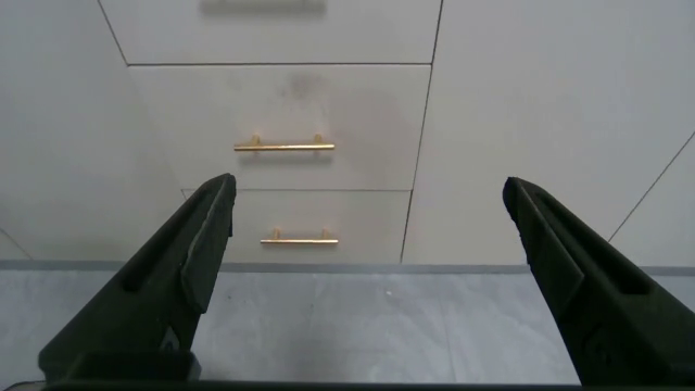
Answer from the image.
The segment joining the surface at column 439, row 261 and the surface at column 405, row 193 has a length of twenty-four centimetres.
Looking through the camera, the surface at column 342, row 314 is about seventy-nine centimetres away.
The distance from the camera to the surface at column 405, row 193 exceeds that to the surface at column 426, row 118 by eleven centimetres.
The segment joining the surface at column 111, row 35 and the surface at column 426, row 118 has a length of forty-three centimetres.
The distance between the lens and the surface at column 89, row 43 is forty-five centimetres.
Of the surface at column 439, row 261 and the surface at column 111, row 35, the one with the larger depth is the surface at column 439, row 261.
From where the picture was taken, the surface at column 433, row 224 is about seventy centimetres away.
